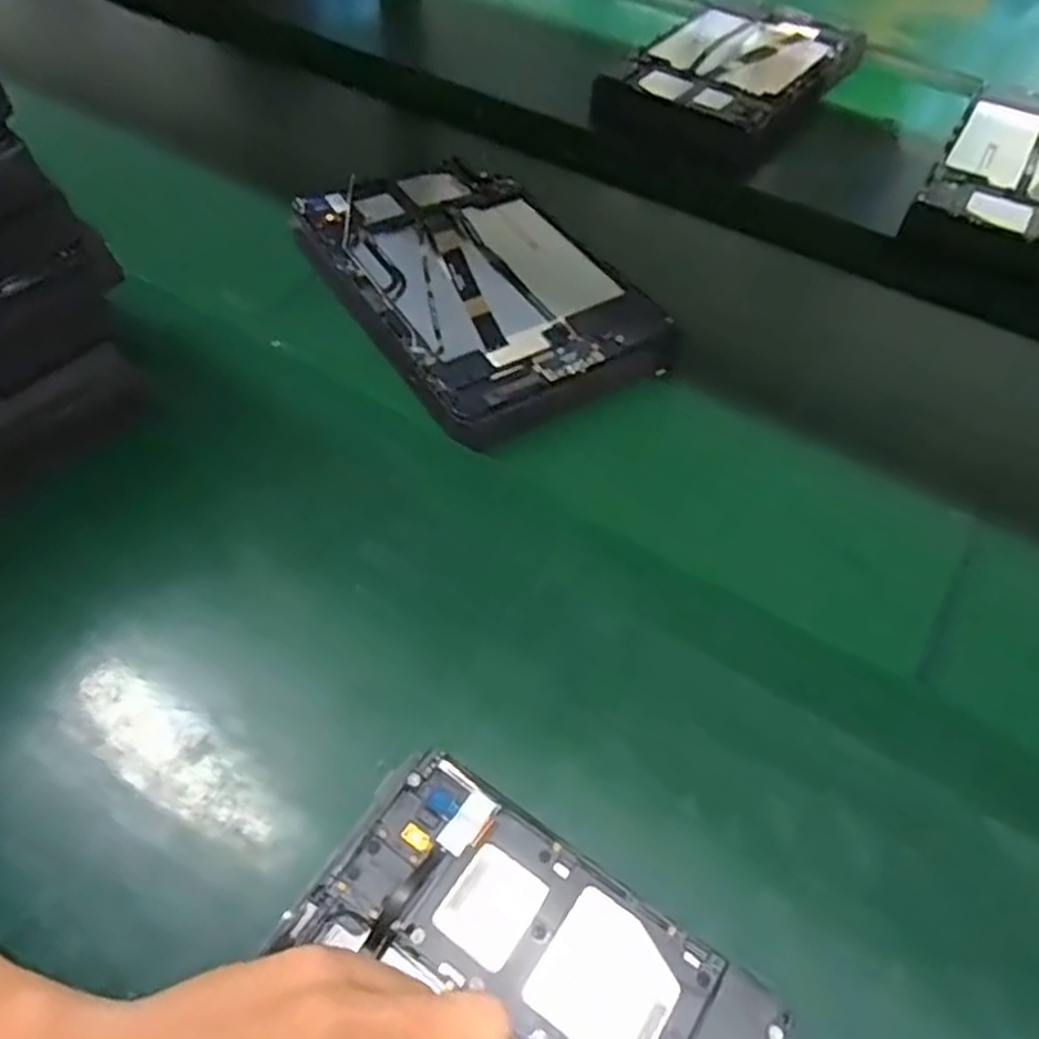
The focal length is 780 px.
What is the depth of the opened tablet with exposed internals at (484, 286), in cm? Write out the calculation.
Endpoints: (294, 201), (673, 362)
Physical size ≈ 27.1 cm
Size in pixels = sqrt((673 - 294)^2 + (362 - 201)^2) = 412 px
Distance = focal length * physical size / size in pixels = 780 * 27.1 / 412 = 51.3 cm
